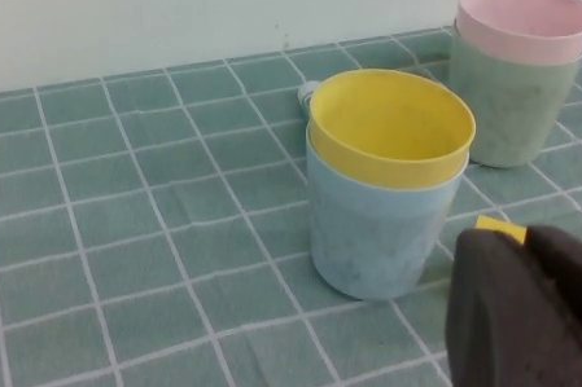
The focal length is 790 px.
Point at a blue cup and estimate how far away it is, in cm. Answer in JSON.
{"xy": [375, 233], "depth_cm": 38.5}
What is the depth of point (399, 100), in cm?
42.2
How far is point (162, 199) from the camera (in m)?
0.492
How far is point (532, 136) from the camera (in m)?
0.514
